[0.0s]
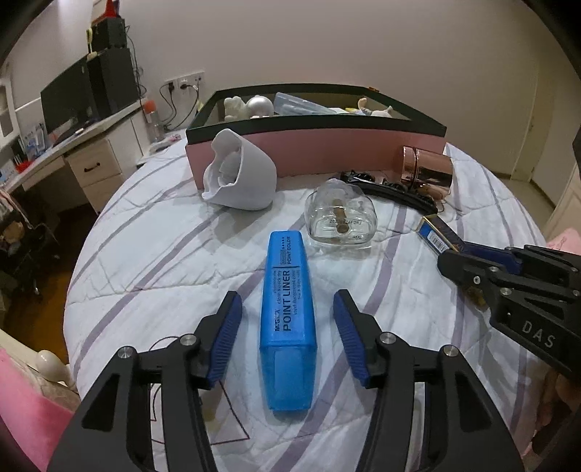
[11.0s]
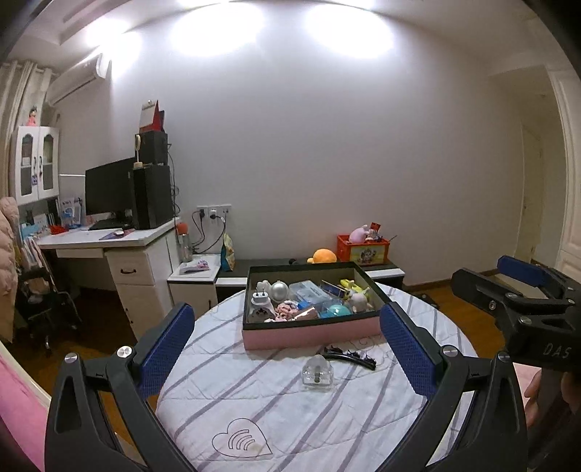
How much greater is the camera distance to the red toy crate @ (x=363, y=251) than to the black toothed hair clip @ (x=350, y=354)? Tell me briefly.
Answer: Approximately 104.7 centimeters.
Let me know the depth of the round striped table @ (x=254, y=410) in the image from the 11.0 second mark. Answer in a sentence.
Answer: I'd say 22.2 centimeters.
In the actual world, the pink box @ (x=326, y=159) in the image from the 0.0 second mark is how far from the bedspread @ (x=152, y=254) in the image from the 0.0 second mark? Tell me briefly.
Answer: Roughly 16.7 centimeters in a straight line.
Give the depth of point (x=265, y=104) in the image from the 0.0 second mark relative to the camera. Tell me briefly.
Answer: 26.5 centimeters from the camera.
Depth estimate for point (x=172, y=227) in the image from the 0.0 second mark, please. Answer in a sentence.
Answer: Its depth is about 15.5 centimeters.
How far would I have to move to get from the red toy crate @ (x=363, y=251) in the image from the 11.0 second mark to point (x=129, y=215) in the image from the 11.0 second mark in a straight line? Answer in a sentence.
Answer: They're about 160.3 centimeters apart.
